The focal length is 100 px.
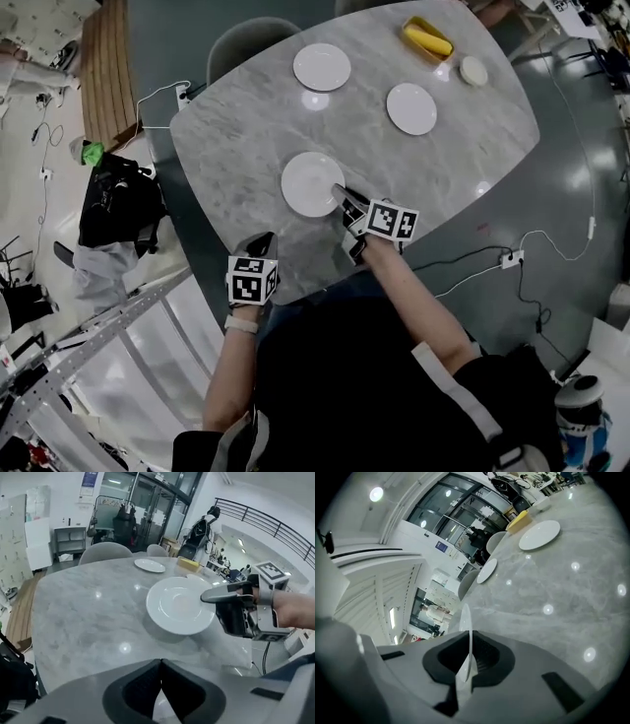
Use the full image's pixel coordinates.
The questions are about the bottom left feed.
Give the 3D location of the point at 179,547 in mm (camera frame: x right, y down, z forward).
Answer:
(853, -1983, 3759)

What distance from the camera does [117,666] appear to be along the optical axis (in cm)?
13.2

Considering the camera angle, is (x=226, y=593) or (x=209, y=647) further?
(x=209, y=647)

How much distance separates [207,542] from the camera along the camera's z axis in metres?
1.40

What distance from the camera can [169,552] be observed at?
12.192ft

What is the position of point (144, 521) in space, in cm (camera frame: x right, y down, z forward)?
(-43.2, -264.0, 308.2)

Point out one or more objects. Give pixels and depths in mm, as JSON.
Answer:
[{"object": "held plate", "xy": [180, 604], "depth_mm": 217}]

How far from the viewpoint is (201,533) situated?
4.502 ft

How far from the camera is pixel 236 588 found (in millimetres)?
171

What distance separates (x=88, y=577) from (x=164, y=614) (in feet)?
0.91

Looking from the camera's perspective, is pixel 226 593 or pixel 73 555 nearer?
pixel 226 593

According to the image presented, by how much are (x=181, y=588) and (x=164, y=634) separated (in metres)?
0.12

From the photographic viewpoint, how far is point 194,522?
3.62 m

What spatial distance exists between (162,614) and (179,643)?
2.92 inches

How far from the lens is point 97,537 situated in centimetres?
243.7

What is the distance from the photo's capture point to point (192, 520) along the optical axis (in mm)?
3634

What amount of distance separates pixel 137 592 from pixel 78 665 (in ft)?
0.77

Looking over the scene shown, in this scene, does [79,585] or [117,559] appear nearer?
[79,585]
